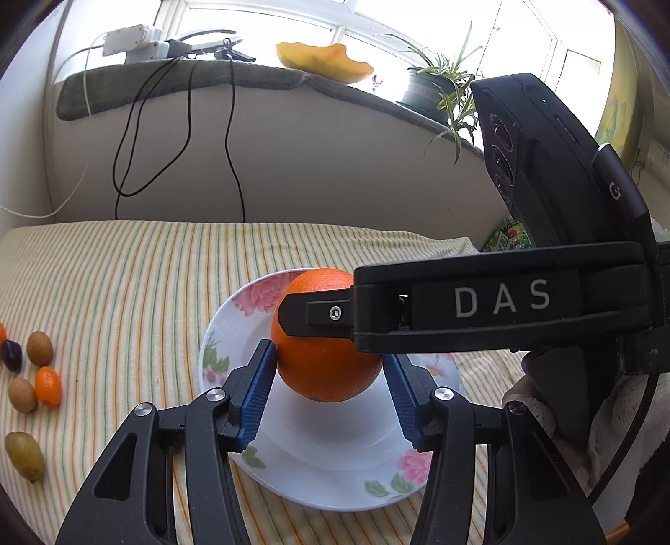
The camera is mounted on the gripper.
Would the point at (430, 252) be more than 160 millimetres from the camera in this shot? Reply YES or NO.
YES.
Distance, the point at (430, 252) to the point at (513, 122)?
Approximately 31.6 centimetres.
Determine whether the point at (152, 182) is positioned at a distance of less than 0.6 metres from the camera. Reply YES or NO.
YES.
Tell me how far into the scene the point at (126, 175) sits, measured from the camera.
Approximately 27.9 centimetres.
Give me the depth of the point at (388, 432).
Approximately 14.5 centimetres.
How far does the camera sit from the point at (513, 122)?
Approximately 5.9 centimetres.
